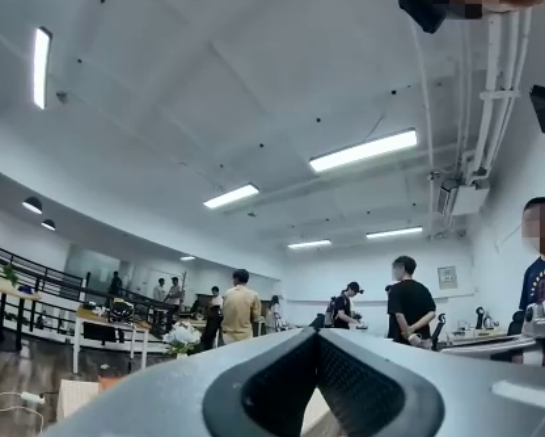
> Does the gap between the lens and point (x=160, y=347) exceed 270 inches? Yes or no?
no
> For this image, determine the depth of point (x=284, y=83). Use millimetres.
about 2255 millimetres
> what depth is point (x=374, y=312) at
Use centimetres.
about 440.7 centimetres
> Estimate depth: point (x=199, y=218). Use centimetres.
about 471.9 centimetres
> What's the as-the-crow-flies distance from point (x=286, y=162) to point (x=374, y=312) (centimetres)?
about 435.6 centimetres
